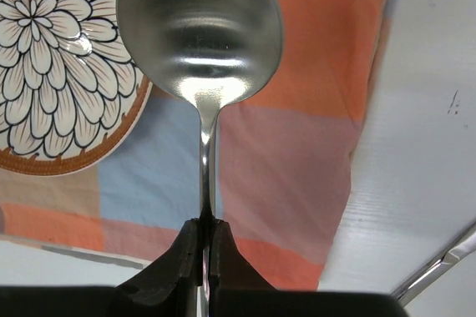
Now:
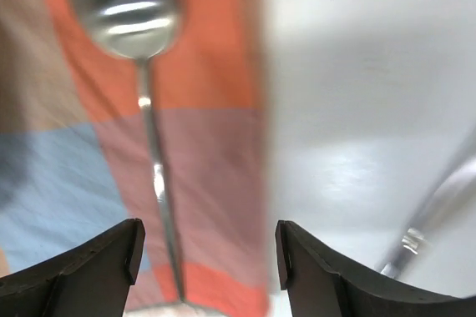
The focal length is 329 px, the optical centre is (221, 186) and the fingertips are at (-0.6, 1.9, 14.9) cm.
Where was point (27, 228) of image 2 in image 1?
[131, 176]
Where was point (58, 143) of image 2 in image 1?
[189, 113]
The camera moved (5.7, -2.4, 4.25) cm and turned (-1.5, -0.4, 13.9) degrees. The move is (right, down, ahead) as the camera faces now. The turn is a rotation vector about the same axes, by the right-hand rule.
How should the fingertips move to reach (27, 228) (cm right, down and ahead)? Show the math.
Match in image 1: (131, 176)
Lens distortion: small
Without the rotation = (131, 176) rotated by (1.5, 0.4, -13.9) degrees = (133, 189)
Shift in x = 133 - 27 = 106 px
Pixels from centre = 133 - 221 = -88 px
Depth = (focal length · move right - pixels from centre · move ahead) / shift = (329 · 5.7 - (-88) · 4.25) / 106 = (1875.3 - (-374)) / 106 = 2249.3 / 106 = 21.2 cm
Right of the camera ≈ -12.7 cm
Down from the camera ≈ 2.8 cm
Offset = (right, down, depth) - fingertips = (-12.7, 2.8, 21.2) - (-0.6, 1.9, 14.9) = (-12.1, 0.9, 6.3) cm
Would closing now pinch that exact spot? no
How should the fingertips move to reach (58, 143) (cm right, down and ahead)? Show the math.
Match in image 1: (189, 113)
Lens distortion: small
Without the rotation = (189, 113) rotated by (1.5, 0.4, -13.9) degrees = (173, 114)
Shift in x = 173 - 58 = 115 px
Pixels from centre = 173 - 221 = -48 px
Depth = (focal length · move right - pixels from centre · move ahead) / shift = (329 · 5.7 - (-48) · 4.25) / 115 = (1875.3 - (-204)) / 115 = 2079.3 / 115 = 18.1 cm
Right of the camera = (x - centre x) · depth / focal length = (58 - 221) · 18.1 / 329 = -9.0 cm
Down from the camera = (y - centre y) · depth / focal length = (143 - 186) · 18.1 / 329 = -2.4 cm
Offset = (right, down, depth) - fingertips = (-9.0, -2.4, 18.1) - (-0.6, 1.9, 14.9) = (-8.4, -4.3, 3.2) cm
Would closing now pinch that exact spot? no
